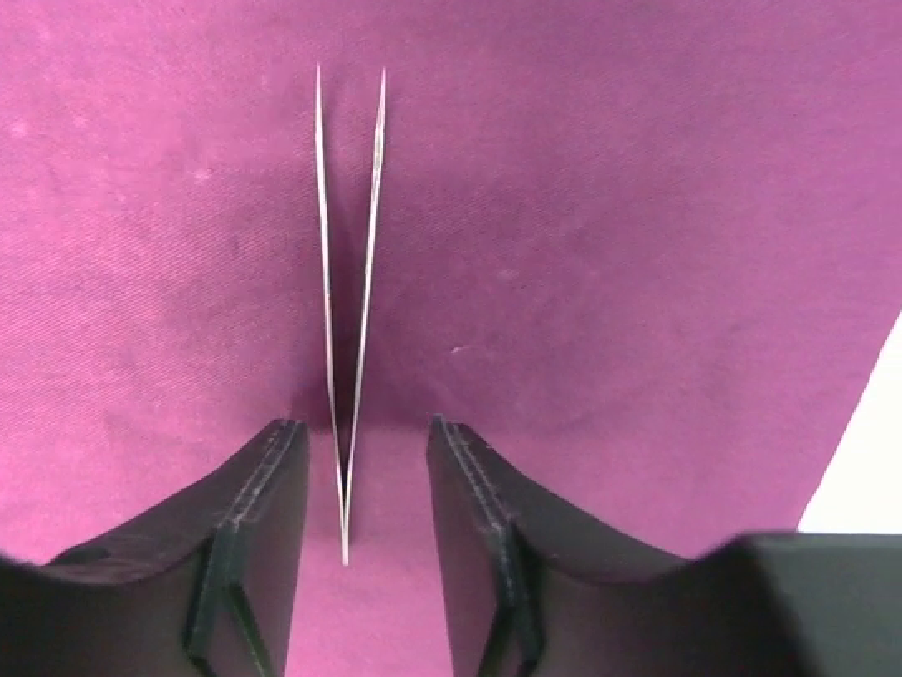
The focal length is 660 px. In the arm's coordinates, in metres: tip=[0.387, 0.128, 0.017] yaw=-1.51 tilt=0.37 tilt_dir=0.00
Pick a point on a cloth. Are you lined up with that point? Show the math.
Cloth: pixel (640, 279)
Where the gripper would land: (356, 415)
Offset right in the picture ~ 0.061 m
Offset up in the picture ~ 0.033 m
Picture right, in the arm's axes = (cos(yaw), sin(yaw)) = (cos(-1.51), sin(-1.51)) = (0.061, -0.998)
Picture up, in the arm's axes = (-sin(yaw), cos(yaw)) = (0.998, 0.061)
Move = offset right * picture right + offset up * picture up = 0.061 * (0.061, -0.998) + 0.033 * (0.998, 0.061) = (0.037, -0.059) m
New position = tip + move = (0.387, 0.128) + (0.037, -0.059) = (0.424, 0.069) m
Distance to move = sqrt(0.037**2 + (-0.059)**2) = 0.070 m
Lined up (within 0.02 m)? 0.070 >= 0.02, so no
